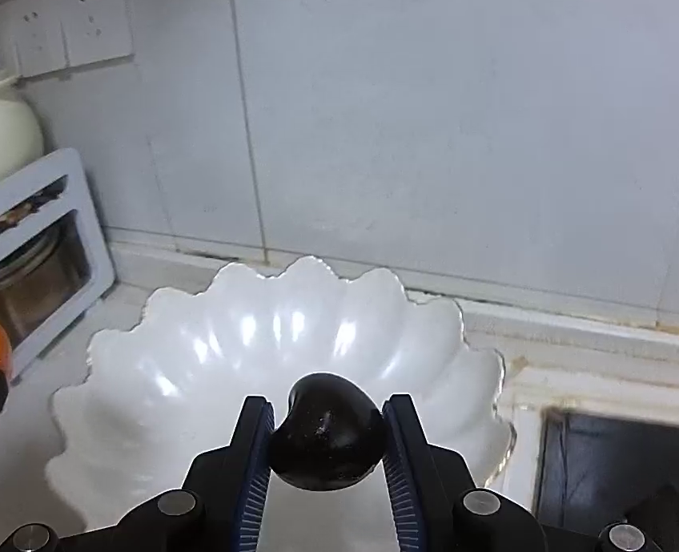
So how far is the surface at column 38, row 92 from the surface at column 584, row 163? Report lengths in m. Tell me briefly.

My estimate is 0.520 m.

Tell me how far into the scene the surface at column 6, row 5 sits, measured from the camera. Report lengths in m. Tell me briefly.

Around 0.379 m.

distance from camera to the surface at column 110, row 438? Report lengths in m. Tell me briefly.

About 0.292 m from the camera.

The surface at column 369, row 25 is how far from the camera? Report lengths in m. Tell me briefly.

The depth is 0.300 m.

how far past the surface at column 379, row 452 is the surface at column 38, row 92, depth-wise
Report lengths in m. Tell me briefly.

0.319 m.

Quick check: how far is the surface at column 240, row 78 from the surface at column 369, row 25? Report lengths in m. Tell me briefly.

About 0.112 m apart.

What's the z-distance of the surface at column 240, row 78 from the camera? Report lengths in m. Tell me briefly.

I'd estimate 0.355 m.

